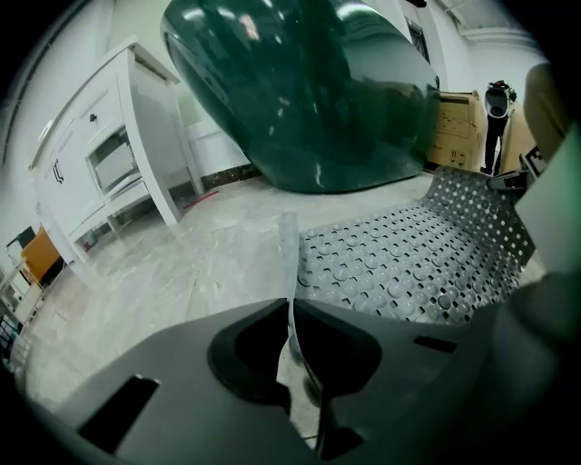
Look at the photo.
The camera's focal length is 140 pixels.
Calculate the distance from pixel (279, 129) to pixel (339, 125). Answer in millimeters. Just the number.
147
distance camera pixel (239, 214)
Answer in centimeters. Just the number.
40.8
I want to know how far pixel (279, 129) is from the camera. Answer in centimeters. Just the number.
29.5
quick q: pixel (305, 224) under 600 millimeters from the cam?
yes
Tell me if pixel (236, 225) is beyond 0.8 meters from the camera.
no
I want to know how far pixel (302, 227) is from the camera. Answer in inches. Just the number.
12.0
